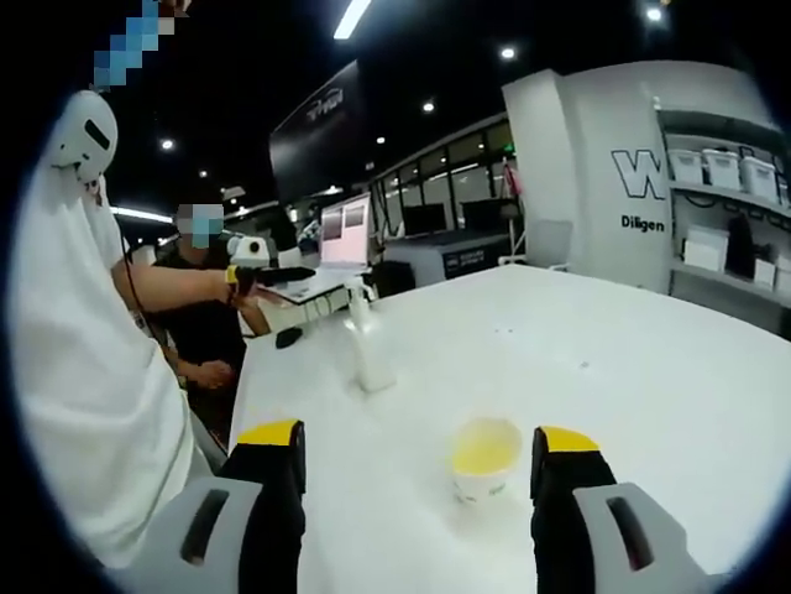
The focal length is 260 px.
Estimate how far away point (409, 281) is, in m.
2.454
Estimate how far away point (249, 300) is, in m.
0.455
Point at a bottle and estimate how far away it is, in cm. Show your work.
Pixel: (375, 376)
Edges: (351, 338), (382, 330)
Apparent span = √((382 - 351)² + (338 - 330)²) = 32 px
True span ≈ 5.2 cm
Distance = focal length × true span / apparent span = 260 × 5.2 / 32 = 42.2 cm
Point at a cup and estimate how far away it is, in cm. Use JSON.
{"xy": [487, 448], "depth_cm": 20.3}
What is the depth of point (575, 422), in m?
0.274
